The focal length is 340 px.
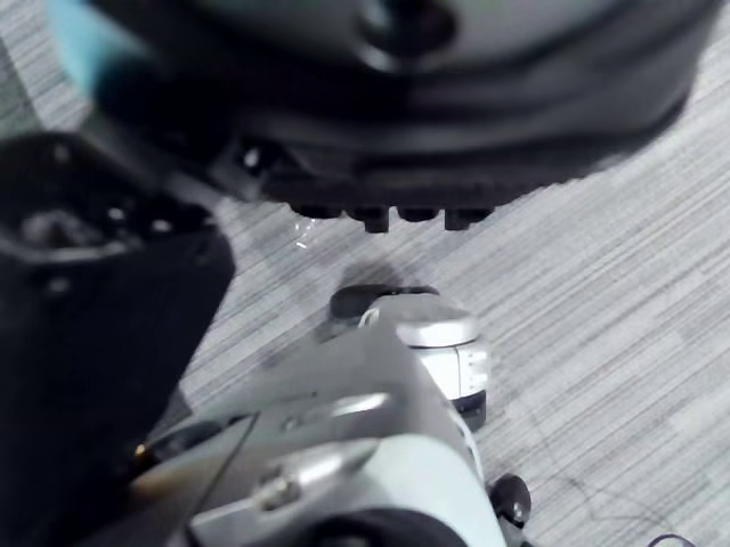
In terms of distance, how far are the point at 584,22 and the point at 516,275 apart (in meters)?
0.62

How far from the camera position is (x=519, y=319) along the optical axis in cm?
61.7

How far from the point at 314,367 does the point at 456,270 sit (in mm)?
495

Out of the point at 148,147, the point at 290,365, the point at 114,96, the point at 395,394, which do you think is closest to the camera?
the point at 148,147

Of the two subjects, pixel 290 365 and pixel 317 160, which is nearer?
pixel 317 160

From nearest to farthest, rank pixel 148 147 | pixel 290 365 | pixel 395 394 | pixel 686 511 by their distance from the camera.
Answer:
pixel 148 147, pixel 395 394, pixel 290 365, pixel 686 511

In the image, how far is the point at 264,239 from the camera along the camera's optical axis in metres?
0.62

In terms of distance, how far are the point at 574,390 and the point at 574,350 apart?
0.07m

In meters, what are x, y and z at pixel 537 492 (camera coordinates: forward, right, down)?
(0.617, 0.295, 0.377)

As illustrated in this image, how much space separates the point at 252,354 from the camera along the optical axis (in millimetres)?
616

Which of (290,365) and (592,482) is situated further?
(592,482)

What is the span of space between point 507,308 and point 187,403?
0.59m

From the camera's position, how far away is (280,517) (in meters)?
0.08

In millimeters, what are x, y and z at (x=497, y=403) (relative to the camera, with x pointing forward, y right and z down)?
(616, 224, 220)

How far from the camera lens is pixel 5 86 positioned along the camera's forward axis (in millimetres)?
632

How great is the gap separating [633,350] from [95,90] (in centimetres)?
77.5

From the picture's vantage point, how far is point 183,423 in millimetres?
118

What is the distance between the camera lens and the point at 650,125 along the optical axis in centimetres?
6.2

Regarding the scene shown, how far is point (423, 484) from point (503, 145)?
8.6cm

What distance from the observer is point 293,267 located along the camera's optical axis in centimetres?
62.1

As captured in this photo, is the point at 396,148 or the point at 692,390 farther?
the point at 692,390

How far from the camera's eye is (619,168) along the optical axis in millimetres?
630

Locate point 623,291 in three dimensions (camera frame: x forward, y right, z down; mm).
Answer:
(620, 450, 19)
